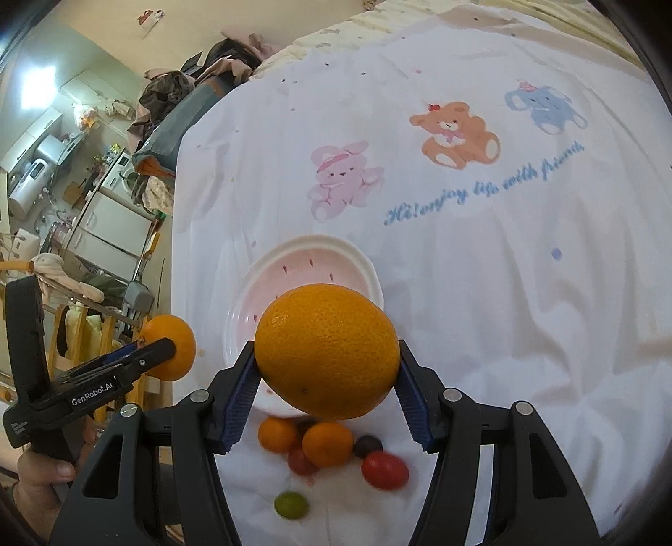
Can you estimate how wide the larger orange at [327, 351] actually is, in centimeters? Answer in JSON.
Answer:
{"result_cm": 5.9}
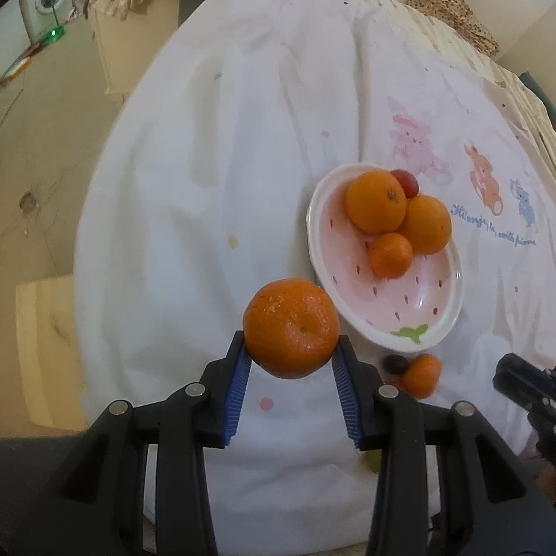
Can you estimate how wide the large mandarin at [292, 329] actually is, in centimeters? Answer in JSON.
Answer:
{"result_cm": 4.1}
